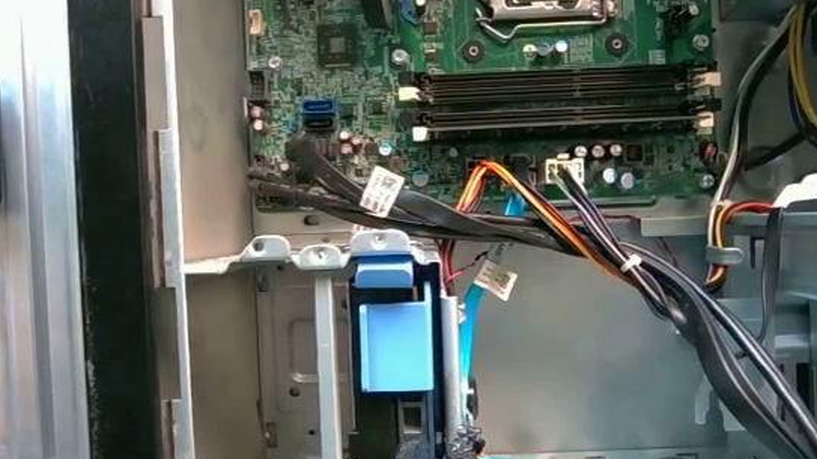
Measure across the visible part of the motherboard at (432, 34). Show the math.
True size ≈ 24.2 cm
Edges: (249, 34), (712, 34)
Apparent size = 712 - 249 = 463 px
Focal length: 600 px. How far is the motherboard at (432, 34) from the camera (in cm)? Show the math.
Depth = focal length * true size / apparent size = 600 * 24.2 / 463 = 31.4 cm
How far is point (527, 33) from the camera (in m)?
0.31
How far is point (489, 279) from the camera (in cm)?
27.6
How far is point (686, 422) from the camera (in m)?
0.33
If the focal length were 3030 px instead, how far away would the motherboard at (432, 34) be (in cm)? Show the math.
Depth = focal length * true size / apparent size = 3030 * 24.2 / 463 = 158.4 cm
